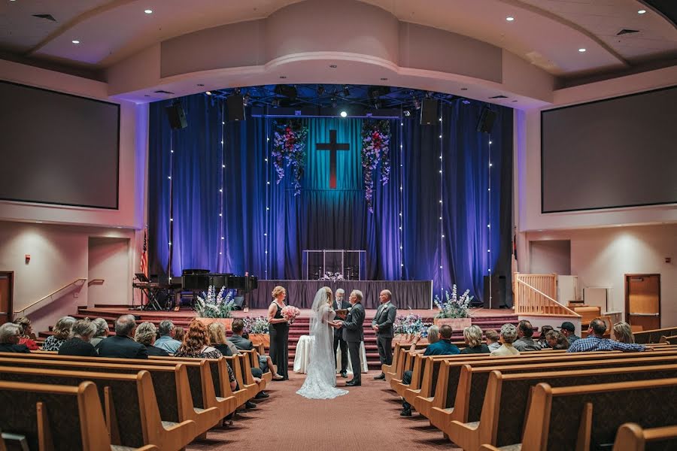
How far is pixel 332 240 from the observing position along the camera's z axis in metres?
18.8

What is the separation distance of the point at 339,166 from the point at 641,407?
1598 cm

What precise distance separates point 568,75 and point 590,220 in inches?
137

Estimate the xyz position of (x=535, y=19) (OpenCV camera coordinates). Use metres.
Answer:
(3.77, -3.93, 12.64)

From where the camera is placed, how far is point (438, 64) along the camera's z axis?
45.6 ft

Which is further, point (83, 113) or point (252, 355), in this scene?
point (83, 113)

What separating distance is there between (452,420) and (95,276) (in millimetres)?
13175

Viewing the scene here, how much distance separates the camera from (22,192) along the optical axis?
44.5ft

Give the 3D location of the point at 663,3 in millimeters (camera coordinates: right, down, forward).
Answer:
(5014, -3426, 10203)

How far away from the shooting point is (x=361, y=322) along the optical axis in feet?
30.3

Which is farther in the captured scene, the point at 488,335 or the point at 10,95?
the point at 10,95

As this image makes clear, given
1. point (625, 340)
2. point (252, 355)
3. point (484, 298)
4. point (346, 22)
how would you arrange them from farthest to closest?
point (484, 298)
point (346, 22)
point (252, 355)
point (625, 340)

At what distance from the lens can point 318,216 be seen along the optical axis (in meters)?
18.8

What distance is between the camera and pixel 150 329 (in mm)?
5520

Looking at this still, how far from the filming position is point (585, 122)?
14773mm

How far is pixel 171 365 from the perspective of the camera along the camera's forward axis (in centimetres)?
455

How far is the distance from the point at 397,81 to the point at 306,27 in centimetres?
242

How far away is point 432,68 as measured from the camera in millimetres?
13859

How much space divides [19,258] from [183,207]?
4165mm

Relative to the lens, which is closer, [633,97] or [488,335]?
[488,335]

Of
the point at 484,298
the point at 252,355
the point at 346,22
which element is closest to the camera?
the point at 252,355

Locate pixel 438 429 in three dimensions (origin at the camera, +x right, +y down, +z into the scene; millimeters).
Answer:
(938, 1922, 6230)

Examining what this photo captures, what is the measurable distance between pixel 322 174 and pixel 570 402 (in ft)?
52.6
